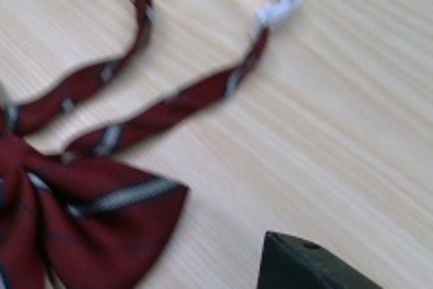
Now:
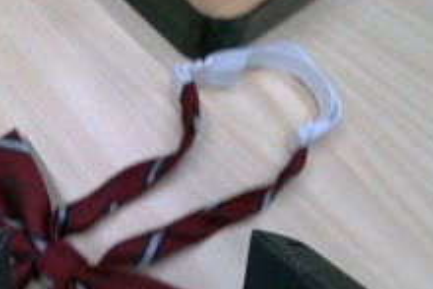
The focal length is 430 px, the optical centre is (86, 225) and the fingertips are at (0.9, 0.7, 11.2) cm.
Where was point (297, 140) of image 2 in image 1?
[256, 24]
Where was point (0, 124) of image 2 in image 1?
out of view
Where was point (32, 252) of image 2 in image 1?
out of view
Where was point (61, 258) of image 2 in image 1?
[12, 150]
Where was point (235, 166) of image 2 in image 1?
[193, 58]
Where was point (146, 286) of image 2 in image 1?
[107, 170]
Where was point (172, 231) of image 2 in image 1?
[133, 122]
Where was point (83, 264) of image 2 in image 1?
[37, 155]
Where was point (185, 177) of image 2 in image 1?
[143, 74]
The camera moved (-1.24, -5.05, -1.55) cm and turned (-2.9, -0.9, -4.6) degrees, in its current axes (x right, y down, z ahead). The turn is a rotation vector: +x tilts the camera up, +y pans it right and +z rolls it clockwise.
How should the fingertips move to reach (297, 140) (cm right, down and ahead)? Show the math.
Same point in image 1: (256, 24)
Lens distortion: small
Without the rotation = (256, 24) rotated by (2.9, 0.9, 4.6) degrees = (285, 11)
Parallax in y = 11 - 140 = -129 px
Pixels from centre = 11 - 225 = -214 px
Depth = (focal length * move down - pixels from centre * move ahead) / parallax = (430 * (-5.05) - (-214) * (-1.55)) / (-129) = (-2171.5 - 331.7) / (-129) = -2503.2 / (-129) = 19.4 cm
Right of the camera = (x - centre x) * depth / focal length = (297 - 86) * 19.4 / 430 = 9.5 cm
Down from the camera = (y - centre y) * depth / focal length = (140 - 225) * 19.4 / 430 = -3.8 cm
Offset = (right, down, depth) - fingertips = (9.5, -3.8, 19.4) - (0.9, 0.7, 11.2) = (8.6, -4.5, 8.2) cm
Between the fingers? no
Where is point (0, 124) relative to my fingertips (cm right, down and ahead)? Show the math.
Same point in image 1: out of view, so can't triangulate
Depth: about 20.8 cm
Right of the camera = (x - centre x) * depth / focal length = (0 - 86) * 20.8 / 430 = -4.2 cm
Down from the camera = (y - centre y) * depth / focal length = (124 - 225) * 20.8 / 430 = -4.9 cm
Offset = (right, down, depth) - fingertips = (-4.2, -4.9, 20.8) - (0.9, 0.7, 11.2) = (-5.1, -5.6, 9.6) cm
Between the fingers? no
